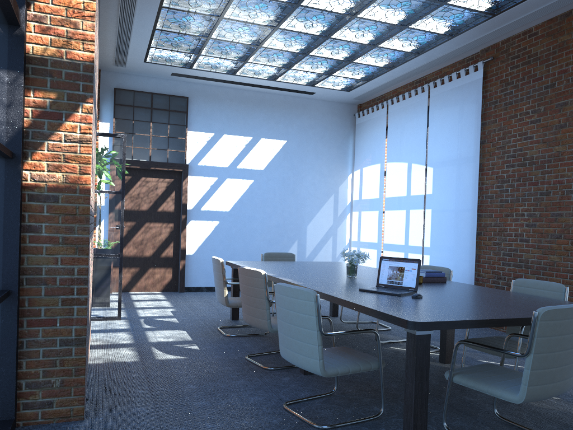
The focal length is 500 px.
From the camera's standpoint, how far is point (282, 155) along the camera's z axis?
1015 cm

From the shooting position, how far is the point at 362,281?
4866mm

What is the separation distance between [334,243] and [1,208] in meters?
8.16

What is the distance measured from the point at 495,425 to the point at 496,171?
436 cm

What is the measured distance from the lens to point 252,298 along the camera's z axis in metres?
4.64

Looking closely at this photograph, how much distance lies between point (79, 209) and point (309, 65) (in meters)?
5.96

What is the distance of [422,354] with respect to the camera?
2.90 metres

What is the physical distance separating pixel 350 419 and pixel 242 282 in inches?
71.4

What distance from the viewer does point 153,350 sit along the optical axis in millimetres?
5090

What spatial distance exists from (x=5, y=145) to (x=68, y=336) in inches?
49.3

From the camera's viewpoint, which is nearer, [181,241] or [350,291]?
[350,291]

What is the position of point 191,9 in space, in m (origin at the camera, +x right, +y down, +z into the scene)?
(-1.20, -2.84, 6.25)

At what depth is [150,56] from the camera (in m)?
8.11

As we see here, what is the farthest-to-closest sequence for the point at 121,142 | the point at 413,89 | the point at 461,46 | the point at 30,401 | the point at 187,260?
1. the point at 187,260
2. the point at 413,89
3. the point at 461,46
4. the point at 121,142
5. the point at 30,401

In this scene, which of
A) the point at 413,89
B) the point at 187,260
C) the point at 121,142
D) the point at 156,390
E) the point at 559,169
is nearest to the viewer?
the point at 156,390

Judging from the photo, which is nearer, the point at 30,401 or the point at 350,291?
the point at 30,401

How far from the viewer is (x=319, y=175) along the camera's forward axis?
10449mm

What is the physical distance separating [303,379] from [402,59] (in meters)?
5.59

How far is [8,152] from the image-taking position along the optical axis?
2861 millimetres

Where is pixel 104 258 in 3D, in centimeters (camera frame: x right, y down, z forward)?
(-240, 31, 654)

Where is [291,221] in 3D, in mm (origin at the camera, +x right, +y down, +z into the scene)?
(110, -276, 10254)

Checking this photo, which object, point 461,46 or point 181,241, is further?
point 181,241

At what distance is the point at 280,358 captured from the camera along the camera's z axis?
4.98 meters
